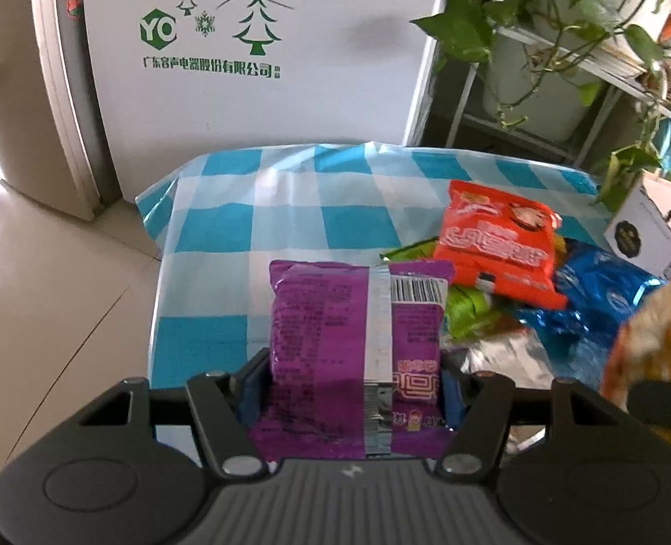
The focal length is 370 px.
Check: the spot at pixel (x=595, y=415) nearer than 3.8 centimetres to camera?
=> Nope.
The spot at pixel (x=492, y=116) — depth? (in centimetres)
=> Approximately 59.4 centimetres.
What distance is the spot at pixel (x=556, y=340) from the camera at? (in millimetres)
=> Approximately 224 millimetres.
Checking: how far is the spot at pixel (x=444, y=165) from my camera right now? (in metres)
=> Approximately 0.386 metres.
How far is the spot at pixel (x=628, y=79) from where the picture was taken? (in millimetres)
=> Approximately 295 millimetres.
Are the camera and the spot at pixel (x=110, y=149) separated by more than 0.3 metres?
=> Yep.
